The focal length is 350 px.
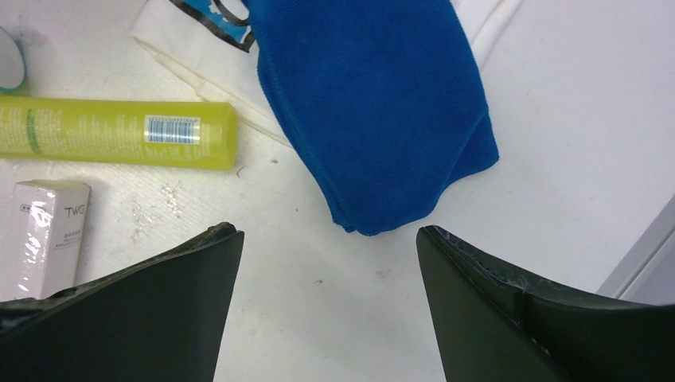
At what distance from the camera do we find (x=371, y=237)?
11.44 inches

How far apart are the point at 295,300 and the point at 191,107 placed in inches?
6.73

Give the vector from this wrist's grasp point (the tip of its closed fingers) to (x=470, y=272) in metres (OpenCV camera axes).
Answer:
(0.041, 0.005, -0.053)

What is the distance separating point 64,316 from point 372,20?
0.800ft

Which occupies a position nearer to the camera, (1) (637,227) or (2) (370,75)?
(2) (370,75)

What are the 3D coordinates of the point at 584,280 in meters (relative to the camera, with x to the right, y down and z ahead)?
(0.235, 0.085, 0.321)

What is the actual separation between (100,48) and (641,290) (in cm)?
53.1

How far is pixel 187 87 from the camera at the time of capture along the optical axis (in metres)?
0.260

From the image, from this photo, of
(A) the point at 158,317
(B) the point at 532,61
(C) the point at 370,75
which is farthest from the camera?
(B) the point at 532,61

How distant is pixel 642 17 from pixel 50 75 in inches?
19.08

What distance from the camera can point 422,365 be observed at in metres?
0.309

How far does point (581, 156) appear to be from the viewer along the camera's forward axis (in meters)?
0.307

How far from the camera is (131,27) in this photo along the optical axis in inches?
9.80

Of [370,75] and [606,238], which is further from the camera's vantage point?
[606,238]

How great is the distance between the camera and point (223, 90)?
255 millimetres

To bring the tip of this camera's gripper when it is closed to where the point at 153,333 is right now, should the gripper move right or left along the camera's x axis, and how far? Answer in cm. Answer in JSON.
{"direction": "left", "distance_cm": 3.9}

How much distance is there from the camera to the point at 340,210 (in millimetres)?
265

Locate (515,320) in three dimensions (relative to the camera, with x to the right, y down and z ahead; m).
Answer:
(0.038, 0.028, 0.073)

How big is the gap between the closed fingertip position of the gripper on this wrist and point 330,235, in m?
0.138

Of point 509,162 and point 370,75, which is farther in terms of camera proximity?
point 509,162

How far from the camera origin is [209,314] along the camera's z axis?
114 millimetres

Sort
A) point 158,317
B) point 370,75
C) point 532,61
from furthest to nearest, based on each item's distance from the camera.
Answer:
point 532,61
point 370,75
point 158,317

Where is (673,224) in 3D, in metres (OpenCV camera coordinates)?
(0.331, 0.033, 0.334)

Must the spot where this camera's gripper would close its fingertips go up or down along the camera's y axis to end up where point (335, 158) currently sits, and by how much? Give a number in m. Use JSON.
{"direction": "up", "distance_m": 0.041}

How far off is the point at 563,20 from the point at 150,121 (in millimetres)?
339

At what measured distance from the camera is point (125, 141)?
0.743 ft
